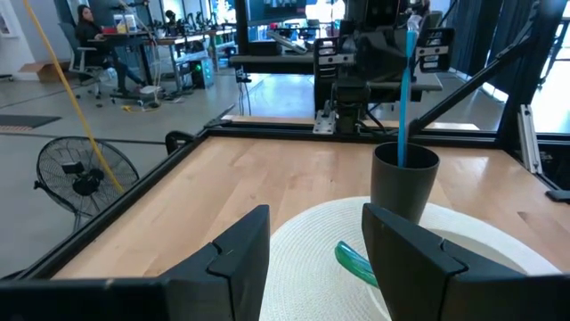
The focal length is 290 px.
Check: the black cup lies to the left of the end effector? Return a boolean.
false
What is the two-direction offset between the gripper axis and the teal handle?
right 45 mm; down 110 mm
Determine whether the blue straw is positioned to the right of the gripper in the frame. Return a boolean.
true
how far is the blue straw in front of gripper along the direction its pointing
about 255 mm
How much reach is still needed along the approach axis to get level with the black cup?
about 201 mm
If the end effector travels 60 mm straight along where it's pointed, does it stop short of the teal handle? Return a boolean.
true
